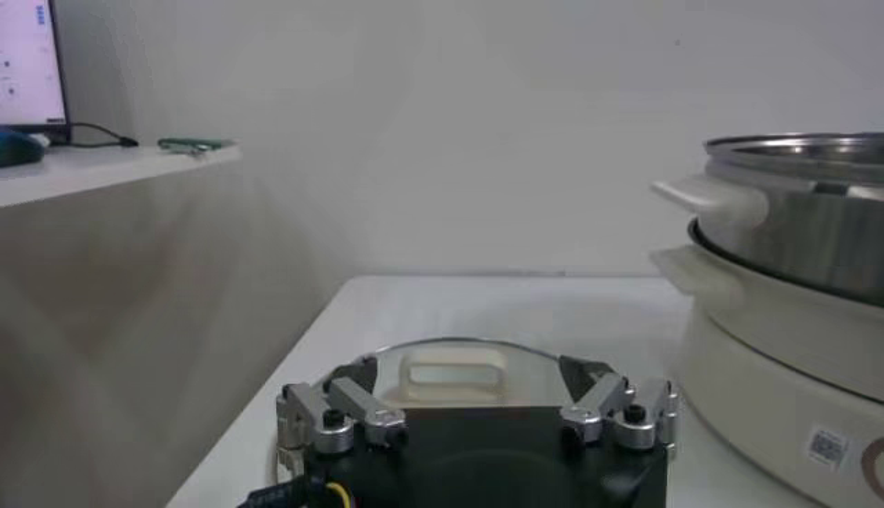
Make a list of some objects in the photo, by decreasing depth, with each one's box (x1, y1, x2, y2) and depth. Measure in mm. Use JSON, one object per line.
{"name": "computer mouse", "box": [0, 128, 46, 168], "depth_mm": 402}
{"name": "white electric cooker", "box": [652, 244, 884, 508], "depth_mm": 289}
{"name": "stainless steel steamer pot", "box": [653, 133, 884, 306], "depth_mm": 262}

